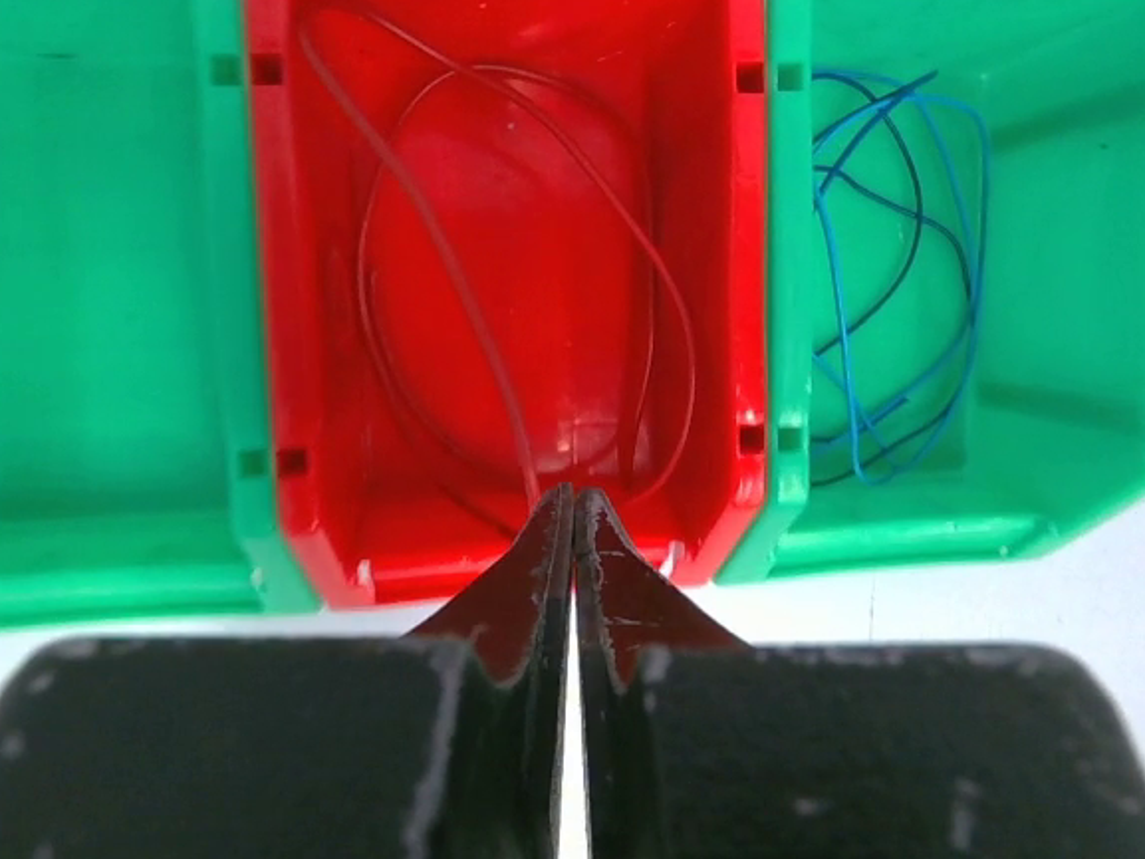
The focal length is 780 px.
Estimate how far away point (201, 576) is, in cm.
21.5
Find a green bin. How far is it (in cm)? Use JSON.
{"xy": [1074, 44], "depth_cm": 22.4}
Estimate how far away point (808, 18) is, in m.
0.186
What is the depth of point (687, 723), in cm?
3.2
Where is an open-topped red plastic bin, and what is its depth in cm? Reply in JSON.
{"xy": [558, 84], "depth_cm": 24.7}
